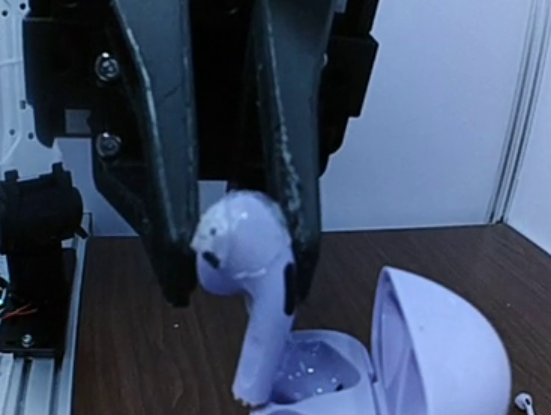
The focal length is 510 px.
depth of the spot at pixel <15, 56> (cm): 40.2
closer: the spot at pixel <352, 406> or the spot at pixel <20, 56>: spot at pixel <352, 406>
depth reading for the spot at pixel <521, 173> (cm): 86.4
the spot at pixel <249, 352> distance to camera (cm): 7.5
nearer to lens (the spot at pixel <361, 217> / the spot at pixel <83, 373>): spot at pixel <83, 373>
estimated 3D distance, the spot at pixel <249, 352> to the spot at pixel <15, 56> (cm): 42.8
